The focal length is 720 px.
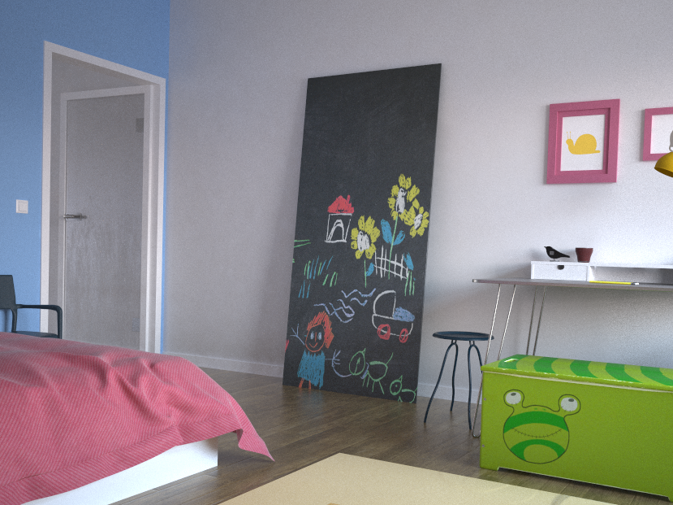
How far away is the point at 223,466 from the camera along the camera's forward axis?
283 cm

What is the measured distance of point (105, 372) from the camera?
243cm

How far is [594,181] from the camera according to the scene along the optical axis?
3.85 m

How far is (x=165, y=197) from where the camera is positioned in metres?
5.52

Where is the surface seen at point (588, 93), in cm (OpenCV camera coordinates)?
(137, -86, 390)

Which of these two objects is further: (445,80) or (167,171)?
(167,171)

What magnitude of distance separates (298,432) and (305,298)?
4.42 feet

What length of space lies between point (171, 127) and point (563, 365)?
3.66 metres

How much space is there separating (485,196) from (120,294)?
9.72 ft

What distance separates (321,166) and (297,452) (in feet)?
7.09

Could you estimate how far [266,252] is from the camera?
5020 millimetres

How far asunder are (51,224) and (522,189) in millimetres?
4081

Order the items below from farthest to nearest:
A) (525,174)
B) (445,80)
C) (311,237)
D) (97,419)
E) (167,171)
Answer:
1. (167,171)
2. (311,237)
3. (445,80)
4. (525,174)
5. (97,419)

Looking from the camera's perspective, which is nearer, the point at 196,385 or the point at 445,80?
the point at 196,385

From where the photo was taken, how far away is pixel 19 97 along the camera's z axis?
14.7 feet

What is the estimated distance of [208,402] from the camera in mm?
2617

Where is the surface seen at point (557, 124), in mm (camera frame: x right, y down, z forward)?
(1223, -705, 3967)

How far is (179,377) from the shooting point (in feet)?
8.67

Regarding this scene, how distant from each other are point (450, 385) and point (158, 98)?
3.02 m

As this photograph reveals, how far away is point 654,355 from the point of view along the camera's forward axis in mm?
3683

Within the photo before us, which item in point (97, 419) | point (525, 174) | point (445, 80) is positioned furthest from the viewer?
point (445, 80)

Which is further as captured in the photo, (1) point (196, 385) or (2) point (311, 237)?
(2) point (311, 237)

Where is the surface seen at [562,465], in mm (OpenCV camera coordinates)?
(867, 814, 2690)
